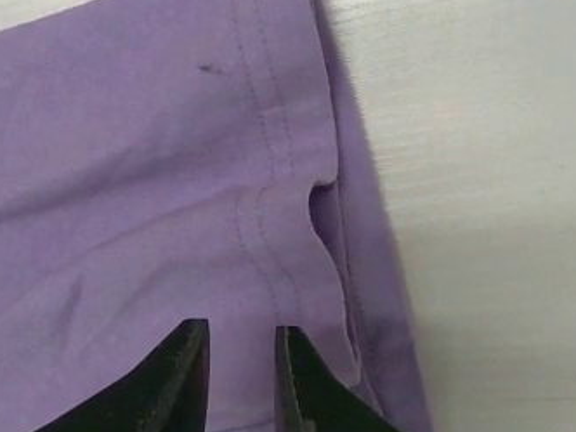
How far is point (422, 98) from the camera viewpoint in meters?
0.188

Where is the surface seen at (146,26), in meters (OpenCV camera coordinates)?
(-0.039, -0.052, 0.191)

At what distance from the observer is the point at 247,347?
0.657ft

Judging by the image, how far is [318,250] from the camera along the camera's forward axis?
191 mm

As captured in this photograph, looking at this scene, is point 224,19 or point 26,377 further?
point 26,377

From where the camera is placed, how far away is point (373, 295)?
7.77 inches

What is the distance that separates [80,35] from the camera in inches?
7.65

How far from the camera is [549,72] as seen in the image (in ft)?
0.602

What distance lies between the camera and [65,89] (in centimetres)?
19.9

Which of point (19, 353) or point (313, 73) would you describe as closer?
point (313, 73)

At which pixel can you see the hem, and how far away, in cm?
(294, 153), 19.0 cm

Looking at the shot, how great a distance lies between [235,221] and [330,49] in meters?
0.054

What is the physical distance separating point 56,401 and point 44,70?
10.1cm

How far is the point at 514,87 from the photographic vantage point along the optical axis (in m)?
0.185

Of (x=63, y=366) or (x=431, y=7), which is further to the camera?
(x=63, y=366)

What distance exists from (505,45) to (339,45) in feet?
0.144

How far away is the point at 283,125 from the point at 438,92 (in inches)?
1.68

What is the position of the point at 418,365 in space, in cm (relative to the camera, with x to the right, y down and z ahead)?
(3.9, 4.4, 19.9)
